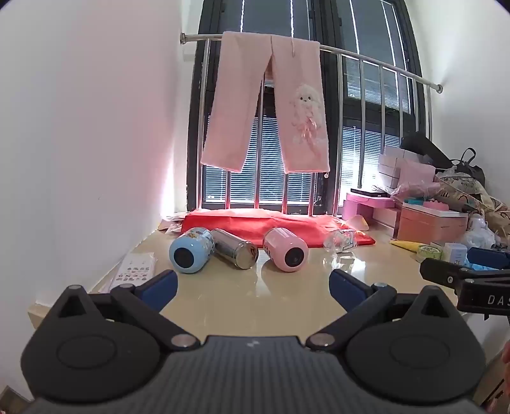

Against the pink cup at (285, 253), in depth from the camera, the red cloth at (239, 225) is farther.
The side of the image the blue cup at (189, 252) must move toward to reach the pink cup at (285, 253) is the right.
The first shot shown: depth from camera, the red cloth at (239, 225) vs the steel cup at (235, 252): farther
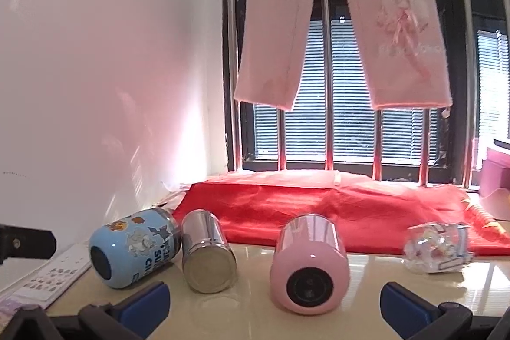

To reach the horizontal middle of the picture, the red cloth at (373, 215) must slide left.
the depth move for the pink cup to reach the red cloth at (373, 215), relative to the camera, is farther
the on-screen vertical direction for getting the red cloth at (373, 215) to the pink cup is down
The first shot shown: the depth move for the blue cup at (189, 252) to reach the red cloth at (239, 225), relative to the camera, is farther
